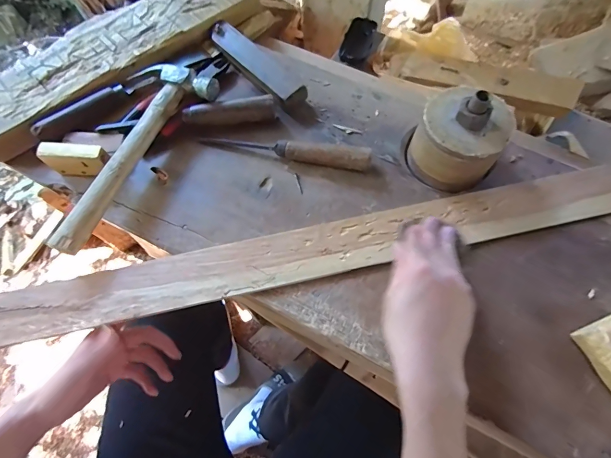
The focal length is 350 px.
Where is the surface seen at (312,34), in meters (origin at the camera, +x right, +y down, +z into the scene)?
(0.016, -0.447, 0.801)

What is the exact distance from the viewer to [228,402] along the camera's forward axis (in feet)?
3.11

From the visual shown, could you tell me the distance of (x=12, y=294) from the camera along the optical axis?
1.286 feet

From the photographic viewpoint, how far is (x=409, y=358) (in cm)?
30.9

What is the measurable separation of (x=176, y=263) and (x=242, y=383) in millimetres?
730

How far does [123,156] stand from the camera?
0.42 meters

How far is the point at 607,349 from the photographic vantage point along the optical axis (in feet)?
1.08

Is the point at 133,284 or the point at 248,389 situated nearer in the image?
the point at 133,284

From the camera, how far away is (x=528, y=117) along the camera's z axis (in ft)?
1.88

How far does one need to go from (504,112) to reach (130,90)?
0.49 meters

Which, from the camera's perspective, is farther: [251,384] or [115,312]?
[251,384]

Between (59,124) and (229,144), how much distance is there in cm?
23.1

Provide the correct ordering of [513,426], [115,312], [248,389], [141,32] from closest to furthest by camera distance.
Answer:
1. [513,426]
2. [115,312]
3. [141,32]
4. [248,389]

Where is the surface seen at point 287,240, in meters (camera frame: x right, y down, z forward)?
(-0.023, 0.014, 0.414)

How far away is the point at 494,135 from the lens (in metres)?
0.39

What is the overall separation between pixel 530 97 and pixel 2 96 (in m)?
0.77

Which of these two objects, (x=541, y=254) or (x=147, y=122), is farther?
(x=147, y=122)

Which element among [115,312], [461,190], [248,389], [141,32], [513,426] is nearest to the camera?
[513,426]

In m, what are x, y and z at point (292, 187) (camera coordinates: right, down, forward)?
(-0.018, -0.053, 0.448)

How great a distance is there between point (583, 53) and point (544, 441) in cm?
148.5

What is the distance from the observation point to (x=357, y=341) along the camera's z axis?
375 mm

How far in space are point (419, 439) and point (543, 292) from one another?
0.21 meters

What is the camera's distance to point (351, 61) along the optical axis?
65.4 centimetres
